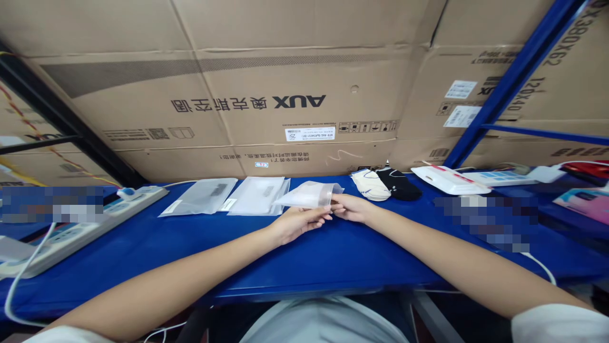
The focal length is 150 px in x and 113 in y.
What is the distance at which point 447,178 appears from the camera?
46.1 cm

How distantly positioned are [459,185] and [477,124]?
9.96 inches

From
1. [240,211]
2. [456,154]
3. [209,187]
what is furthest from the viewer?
[456,154]

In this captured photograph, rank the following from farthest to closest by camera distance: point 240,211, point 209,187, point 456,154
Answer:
point 456,154 → point 209,187 → point 240,211

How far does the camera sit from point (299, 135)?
451 millimetres

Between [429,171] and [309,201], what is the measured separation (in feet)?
1.460

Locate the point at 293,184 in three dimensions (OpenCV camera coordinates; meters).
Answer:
(-0.054, 0.059, 0.518)

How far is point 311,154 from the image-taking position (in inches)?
19.89

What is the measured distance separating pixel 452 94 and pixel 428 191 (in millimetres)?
353

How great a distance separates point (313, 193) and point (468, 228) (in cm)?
38.4

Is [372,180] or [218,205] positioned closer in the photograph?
[218,205]

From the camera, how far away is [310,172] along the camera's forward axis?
557 mm

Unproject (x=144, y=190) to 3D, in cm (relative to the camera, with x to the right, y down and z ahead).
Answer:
(-51.1, 7.6, 47.5)

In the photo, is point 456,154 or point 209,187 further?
point 456,154

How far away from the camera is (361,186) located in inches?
18.73

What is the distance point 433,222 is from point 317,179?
0.366m

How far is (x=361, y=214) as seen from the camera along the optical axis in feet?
1.029

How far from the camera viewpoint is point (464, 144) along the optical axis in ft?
1.670

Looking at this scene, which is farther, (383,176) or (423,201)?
(383,176)

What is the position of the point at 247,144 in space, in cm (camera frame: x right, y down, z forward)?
(-19.3, -11.1, 47.6)

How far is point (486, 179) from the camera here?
0.497m

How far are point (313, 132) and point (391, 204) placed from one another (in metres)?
0.352

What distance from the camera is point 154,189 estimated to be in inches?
18.78
